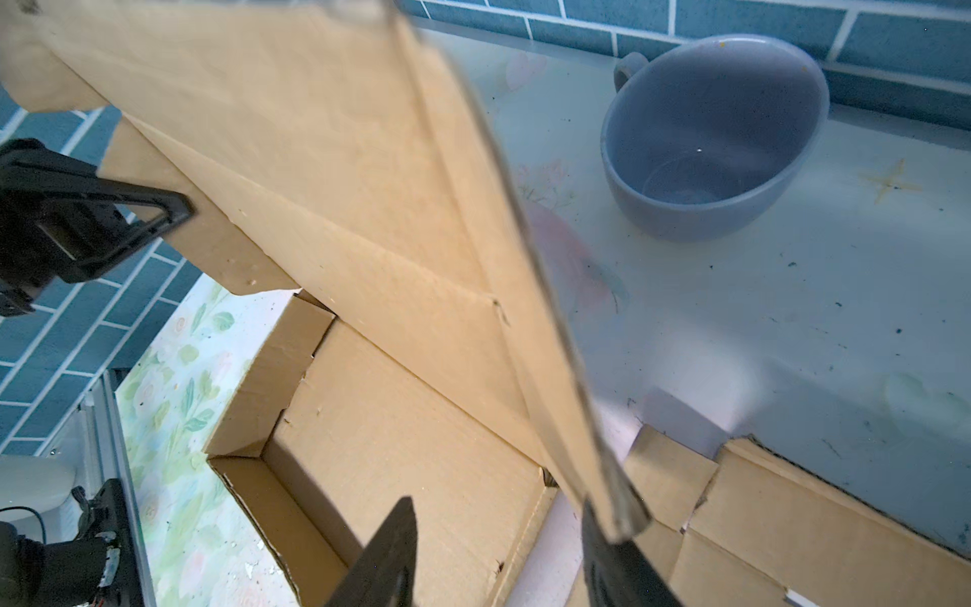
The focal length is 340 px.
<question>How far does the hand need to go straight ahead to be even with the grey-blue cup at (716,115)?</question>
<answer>22.0 cm.</answer>
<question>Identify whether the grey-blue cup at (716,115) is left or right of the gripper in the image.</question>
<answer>Right.</answer>
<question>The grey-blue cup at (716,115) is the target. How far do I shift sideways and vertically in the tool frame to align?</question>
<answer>16.4 cm to the right and 9.9 cm up.</answer>
